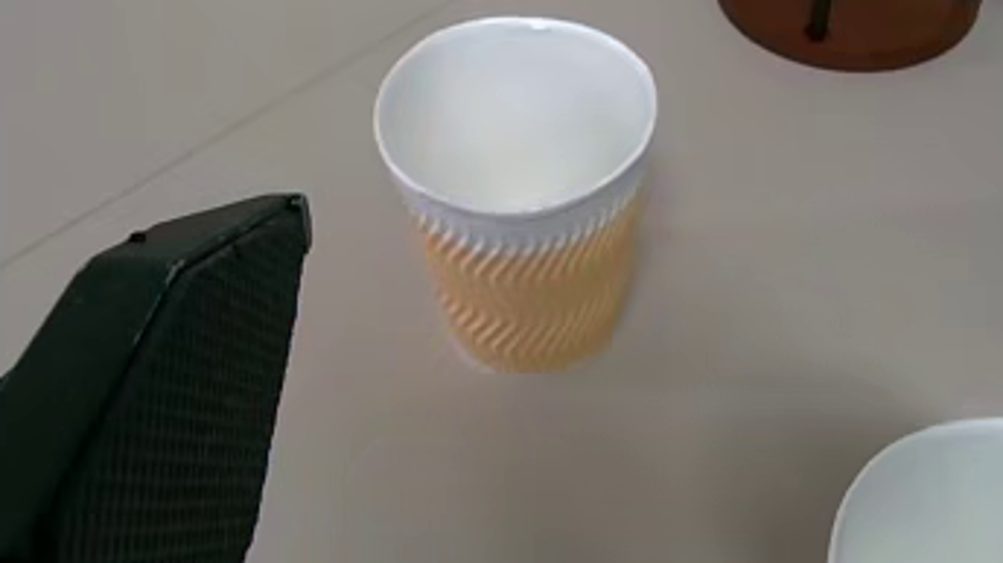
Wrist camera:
* **the cup at (517, 123) observed depth:** 31.9 centimeters
* **physical length of the cup at (517, 123):** 9.6 centimeters
* **object width the cup at (517, 123):** 5.7 centimeters
